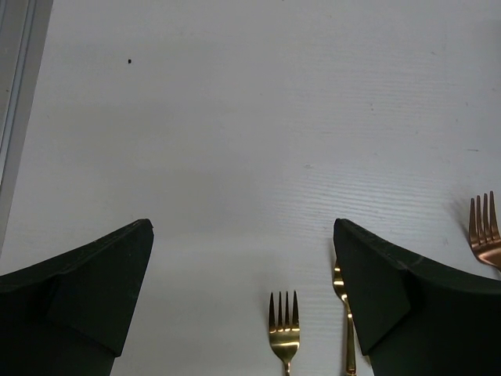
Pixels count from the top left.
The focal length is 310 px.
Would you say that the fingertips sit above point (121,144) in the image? no
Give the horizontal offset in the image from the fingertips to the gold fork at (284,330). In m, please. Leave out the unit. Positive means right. 0.030
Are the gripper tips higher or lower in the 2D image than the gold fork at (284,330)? higher
